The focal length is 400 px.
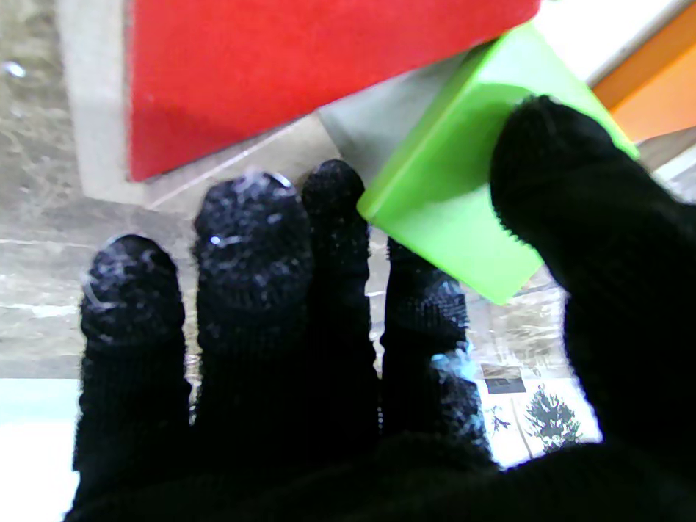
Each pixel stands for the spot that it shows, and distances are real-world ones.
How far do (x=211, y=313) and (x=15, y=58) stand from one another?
7.0 cm

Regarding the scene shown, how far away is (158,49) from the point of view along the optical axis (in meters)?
0.070

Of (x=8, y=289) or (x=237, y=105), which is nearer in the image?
(x=237, y=105)

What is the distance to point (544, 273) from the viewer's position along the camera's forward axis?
0.207 meters

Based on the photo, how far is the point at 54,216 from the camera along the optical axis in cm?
12.4

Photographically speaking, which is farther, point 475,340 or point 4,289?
point 475,340

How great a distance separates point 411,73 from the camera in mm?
83

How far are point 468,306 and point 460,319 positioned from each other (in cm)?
12.3

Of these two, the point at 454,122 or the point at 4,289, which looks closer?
the point at 454,122

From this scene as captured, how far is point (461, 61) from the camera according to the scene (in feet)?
0.277

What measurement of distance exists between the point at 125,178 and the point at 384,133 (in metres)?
0.066

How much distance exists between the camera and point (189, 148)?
0.298ft

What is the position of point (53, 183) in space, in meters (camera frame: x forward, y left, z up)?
(0.112, 0.089, 0.024)

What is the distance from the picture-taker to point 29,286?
163 millimetres

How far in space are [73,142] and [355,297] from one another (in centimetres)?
8.8

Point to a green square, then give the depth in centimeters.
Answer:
(459, 197), 9.5 centimeters

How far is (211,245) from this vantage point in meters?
0.078

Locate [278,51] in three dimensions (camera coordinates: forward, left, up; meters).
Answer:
(0.073, 0.013, 0.039)
